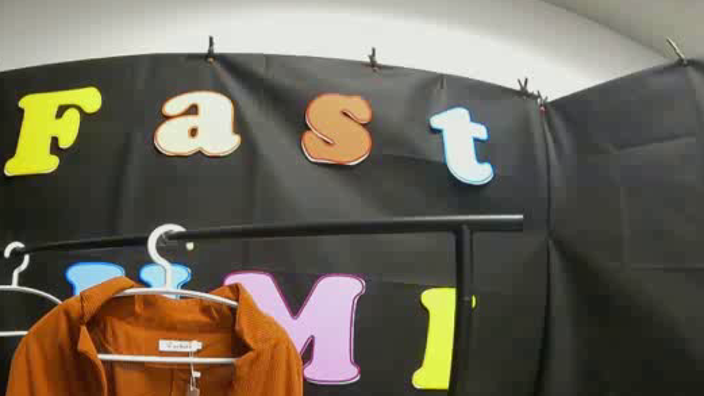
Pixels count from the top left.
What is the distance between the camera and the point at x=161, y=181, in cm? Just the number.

103.7

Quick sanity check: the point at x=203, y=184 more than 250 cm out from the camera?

no

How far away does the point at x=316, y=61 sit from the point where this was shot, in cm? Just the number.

132.1

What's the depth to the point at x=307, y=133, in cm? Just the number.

121.1

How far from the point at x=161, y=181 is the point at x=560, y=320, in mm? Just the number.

1237

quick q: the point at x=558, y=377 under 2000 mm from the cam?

yes

